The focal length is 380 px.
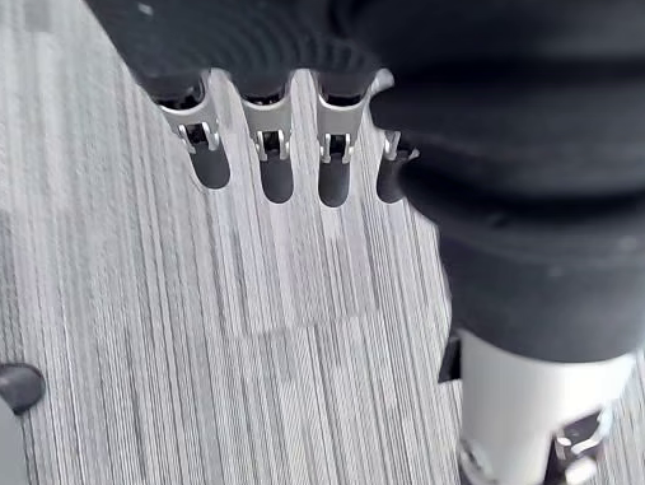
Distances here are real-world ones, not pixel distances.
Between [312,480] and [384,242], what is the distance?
0.456 m

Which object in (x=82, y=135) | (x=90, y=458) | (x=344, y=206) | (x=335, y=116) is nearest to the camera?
(x=335, y=116)

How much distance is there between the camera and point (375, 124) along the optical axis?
65 millimetres

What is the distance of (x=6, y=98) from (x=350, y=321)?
0.600 m

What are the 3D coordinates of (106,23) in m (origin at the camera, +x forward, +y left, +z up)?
(0.071, 0.038, 0.039)

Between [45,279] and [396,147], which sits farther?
[45,279]

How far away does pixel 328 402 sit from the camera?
658 mm

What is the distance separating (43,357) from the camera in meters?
0.469

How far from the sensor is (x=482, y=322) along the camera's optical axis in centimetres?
7.3

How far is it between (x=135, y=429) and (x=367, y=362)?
0.399 m

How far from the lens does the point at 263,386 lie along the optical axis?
60.2 cm

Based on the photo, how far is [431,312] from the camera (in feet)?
2.738

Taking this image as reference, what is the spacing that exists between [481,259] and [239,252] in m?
0.580

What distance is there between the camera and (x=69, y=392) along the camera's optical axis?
1.556 feet

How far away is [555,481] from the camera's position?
0.093 meters

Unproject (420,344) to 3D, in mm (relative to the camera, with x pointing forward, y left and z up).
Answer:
(799, -206, -214)

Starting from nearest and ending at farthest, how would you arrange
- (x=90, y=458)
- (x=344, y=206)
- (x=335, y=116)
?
(x=335, y=116) < (x=90, y=458) < (x=344, y=206)

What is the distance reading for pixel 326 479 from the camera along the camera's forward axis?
631 millimetres

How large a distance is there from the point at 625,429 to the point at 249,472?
0.992 m

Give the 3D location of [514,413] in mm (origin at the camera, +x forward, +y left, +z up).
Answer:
(82, -42, -37)

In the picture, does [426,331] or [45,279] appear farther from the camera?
[426,331]

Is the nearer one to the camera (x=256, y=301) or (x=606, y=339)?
(x=606, y=339)

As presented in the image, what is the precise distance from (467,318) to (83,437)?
1.853 feet
